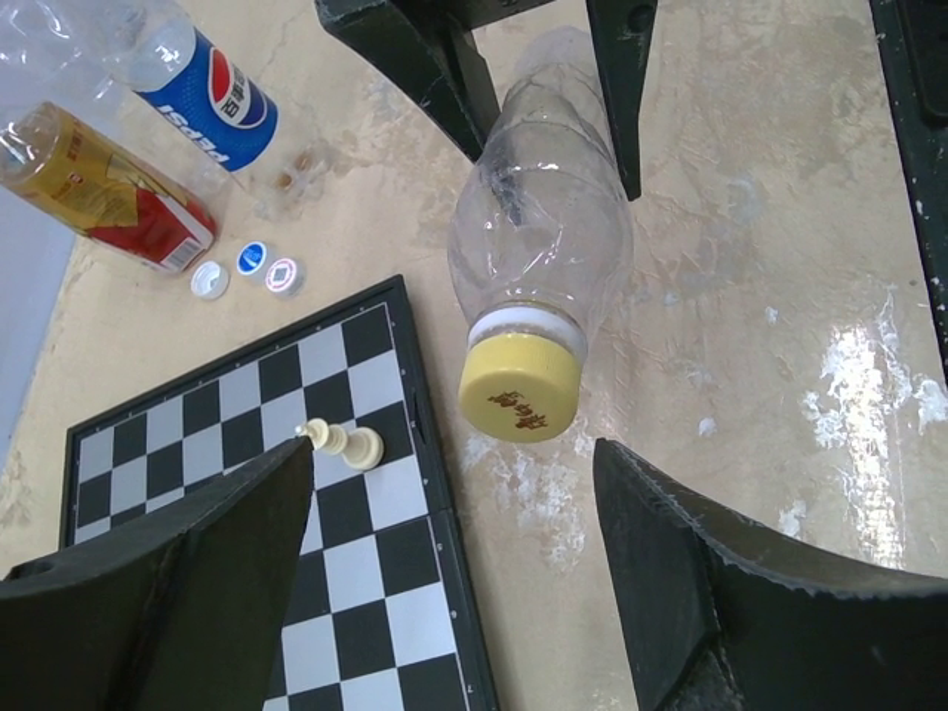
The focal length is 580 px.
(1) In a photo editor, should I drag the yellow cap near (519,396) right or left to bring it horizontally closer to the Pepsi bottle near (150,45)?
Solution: Left.
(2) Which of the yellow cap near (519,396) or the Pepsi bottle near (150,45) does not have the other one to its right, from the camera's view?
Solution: The yellow cap.
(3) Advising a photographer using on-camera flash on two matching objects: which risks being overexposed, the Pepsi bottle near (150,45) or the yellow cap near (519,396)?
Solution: The yellow cap.
